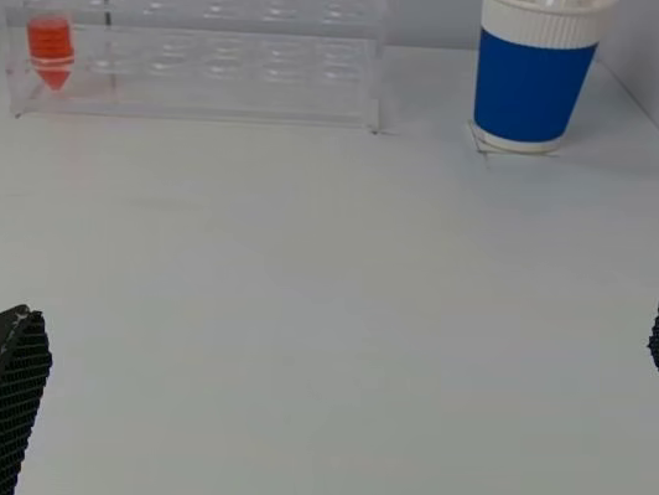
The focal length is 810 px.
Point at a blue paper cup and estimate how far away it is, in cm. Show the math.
Location: (538, 41)
Endpoints: (479, 58), (589, 66)
Apparent size = sqrt((589 - 479)^2 + (66 - 58)^2) = 110 px
Physical size ≈ 6.3 cm
Distance from the camera = focal length * physical size / apparent size = 810 * 6.3 / 110 = 46.4 cm
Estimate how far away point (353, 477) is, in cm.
28.7
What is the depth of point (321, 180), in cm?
46.1
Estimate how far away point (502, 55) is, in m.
0.471
